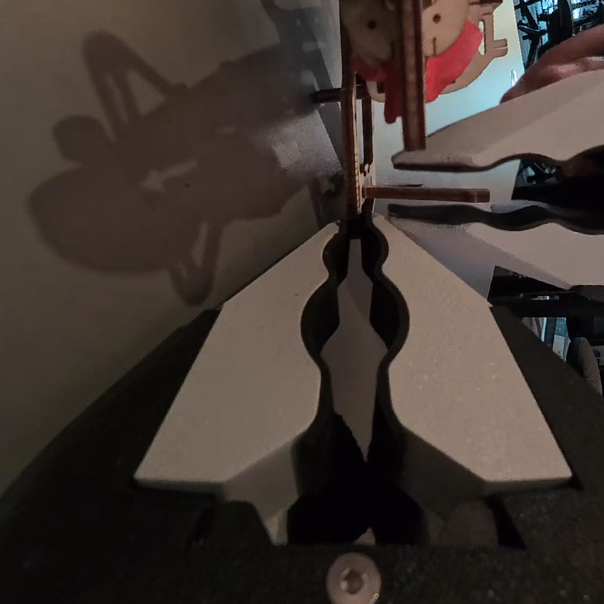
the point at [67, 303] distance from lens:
8.7 cm
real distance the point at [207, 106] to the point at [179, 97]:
0.8 cm
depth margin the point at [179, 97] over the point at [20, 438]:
2.3 cm
